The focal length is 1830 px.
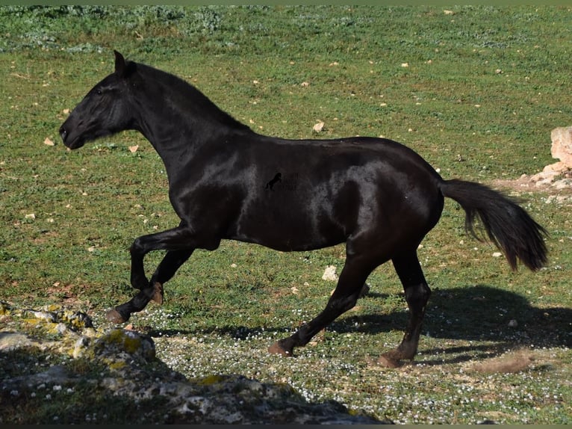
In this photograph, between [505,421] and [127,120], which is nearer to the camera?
[505,421]

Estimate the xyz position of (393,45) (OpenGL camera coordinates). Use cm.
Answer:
(253, 398, -4316)

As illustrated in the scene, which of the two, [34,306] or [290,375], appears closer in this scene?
[290,375]

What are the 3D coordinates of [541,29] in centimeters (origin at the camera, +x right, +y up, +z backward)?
(672, 485, -4800)

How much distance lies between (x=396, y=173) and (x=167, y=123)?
2.38 metres

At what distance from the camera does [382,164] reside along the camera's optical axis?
15.2 metres

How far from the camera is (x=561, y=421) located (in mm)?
12516

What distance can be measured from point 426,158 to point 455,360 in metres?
14.8

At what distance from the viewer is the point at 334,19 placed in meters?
45.8

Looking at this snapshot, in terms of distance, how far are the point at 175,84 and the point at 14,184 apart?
10279 millimetres

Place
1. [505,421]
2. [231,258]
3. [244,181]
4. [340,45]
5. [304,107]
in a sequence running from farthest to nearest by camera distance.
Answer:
1. [340,45]
2. [304,107]
3. [231,258]
4. [244,181]
5. [505,421]

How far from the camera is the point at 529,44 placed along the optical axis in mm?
45562

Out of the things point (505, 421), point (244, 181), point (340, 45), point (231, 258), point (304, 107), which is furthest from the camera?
point (340, 45)

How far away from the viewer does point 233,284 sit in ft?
65.7

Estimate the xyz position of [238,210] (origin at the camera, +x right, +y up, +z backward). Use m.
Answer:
(-0.41, 0.04, -15.99)

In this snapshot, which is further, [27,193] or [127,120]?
[27,193]

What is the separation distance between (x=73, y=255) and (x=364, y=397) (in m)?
8.69

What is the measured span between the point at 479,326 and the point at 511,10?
1307 inches

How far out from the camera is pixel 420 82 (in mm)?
39375

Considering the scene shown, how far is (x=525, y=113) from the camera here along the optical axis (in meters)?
36.9

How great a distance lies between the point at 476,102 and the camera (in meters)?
37.8

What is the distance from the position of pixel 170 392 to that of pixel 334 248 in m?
12.2

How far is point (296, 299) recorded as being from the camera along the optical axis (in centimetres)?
1941
